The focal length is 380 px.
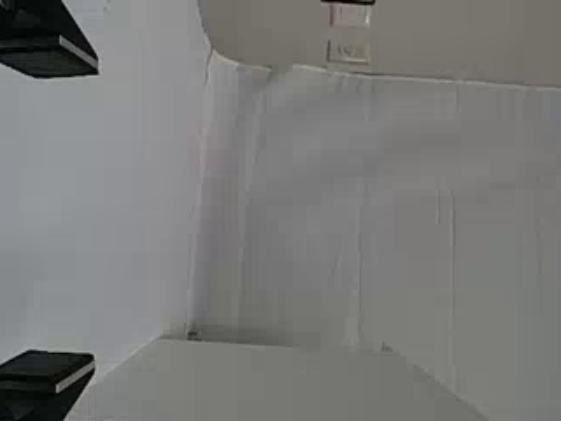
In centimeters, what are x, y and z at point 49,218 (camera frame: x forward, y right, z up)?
(31.7, -19.5, -0.7)

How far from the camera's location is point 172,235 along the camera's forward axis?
714 mm

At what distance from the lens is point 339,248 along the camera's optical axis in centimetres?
93.8

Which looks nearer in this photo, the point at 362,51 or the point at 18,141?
the point at 18,141

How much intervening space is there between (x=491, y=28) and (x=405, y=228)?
784mm

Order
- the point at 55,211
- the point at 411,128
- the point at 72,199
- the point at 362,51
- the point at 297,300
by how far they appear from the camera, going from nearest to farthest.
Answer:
1. the point at 55,211
2. the point at 72,199
3. the point at 297,300
4. the point at 411,128
5. the point at 362,51

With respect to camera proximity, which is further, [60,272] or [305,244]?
[305,244]

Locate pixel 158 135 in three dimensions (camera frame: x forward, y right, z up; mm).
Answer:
(607, -196, 120)

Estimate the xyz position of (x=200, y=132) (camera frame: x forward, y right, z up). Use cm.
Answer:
(93.2, -19.6, 19.2)

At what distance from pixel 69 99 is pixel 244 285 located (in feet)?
2.130

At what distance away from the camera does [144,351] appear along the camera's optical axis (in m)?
0.552

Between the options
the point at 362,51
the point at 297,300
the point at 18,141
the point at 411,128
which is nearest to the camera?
the point at 18,141

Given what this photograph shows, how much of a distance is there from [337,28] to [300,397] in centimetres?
113.9

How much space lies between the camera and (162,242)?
25.56 inches

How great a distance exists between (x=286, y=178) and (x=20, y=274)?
72.3 cm

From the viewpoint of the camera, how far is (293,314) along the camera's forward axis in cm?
91.2

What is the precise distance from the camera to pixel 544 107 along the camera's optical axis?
39.93 inches

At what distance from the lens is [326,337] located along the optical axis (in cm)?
90.6

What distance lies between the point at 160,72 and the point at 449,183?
2.437ft

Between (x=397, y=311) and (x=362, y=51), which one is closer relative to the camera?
(x=397, y=311)

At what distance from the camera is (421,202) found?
3.157 ft

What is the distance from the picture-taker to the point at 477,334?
0.918m

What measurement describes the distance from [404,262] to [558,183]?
46.5 cm
